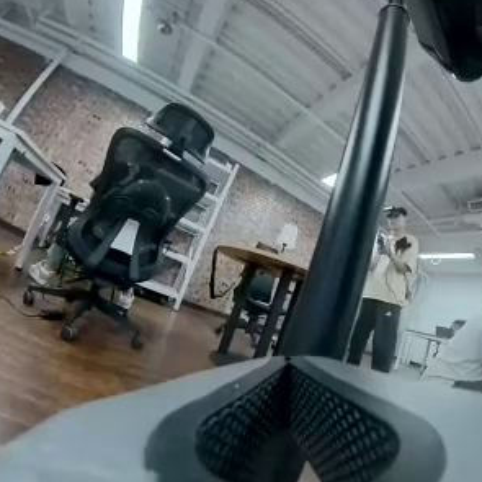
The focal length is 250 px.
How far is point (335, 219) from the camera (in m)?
0.22
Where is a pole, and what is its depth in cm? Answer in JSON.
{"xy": [327, 307], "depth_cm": 18.9}
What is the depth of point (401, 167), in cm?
348.0
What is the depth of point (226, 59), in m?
2.69
